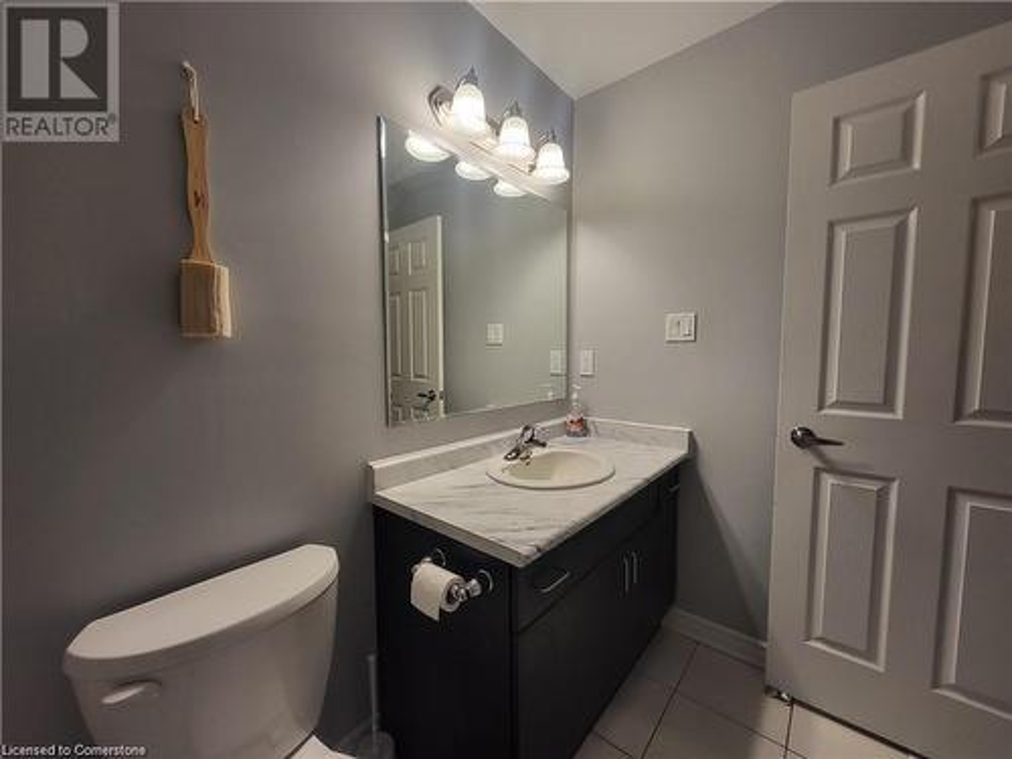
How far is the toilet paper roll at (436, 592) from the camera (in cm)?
86.7
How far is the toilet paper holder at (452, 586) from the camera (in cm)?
87.7
